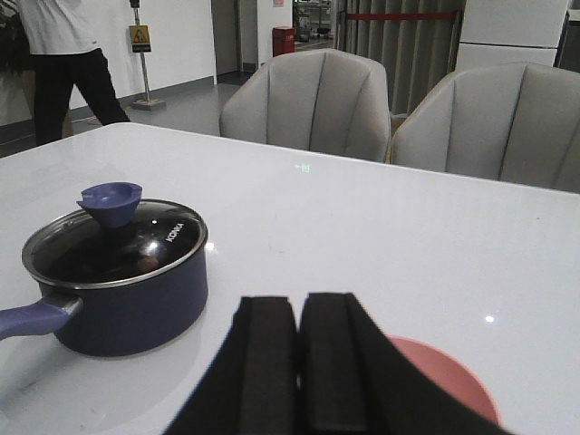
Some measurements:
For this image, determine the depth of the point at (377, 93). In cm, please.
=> roughly 113.3 cm
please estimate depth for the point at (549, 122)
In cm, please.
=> roughly 100.0 cm
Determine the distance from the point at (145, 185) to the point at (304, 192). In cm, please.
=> roughly 28.8 cm
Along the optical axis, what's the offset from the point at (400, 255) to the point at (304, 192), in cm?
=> roughly 18.6 cm
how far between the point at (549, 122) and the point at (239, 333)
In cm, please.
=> roughly 110.3 cm
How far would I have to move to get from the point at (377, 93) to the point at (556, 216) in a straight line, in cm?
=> roughly 56.3 cm
